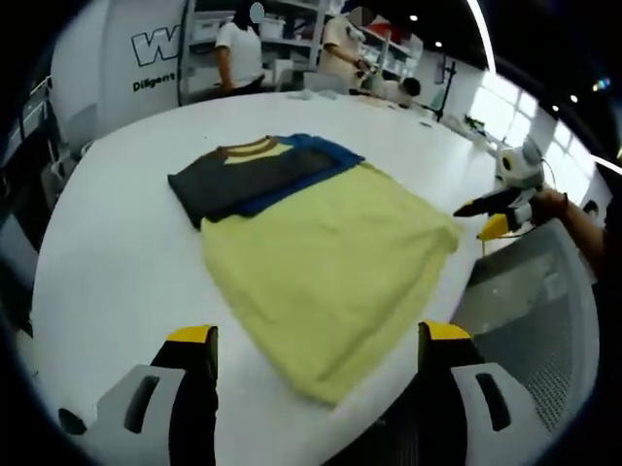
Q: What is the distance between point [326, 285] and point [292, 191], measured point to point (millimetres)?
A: I get 152 millimetres.
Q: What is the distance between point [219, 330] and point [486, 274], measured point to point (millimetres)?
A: I get 366 millimetres.
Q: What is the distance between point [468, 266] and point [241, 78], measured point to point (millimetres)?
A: I get 1690 millimetres.
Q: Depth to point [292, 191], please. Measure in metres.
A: It's 0.291 metres away.
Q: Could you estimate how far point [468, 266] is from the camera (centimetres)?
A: It's 24.7 centimetres away.
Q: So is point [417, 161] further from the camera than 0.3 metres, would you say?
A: Yep.
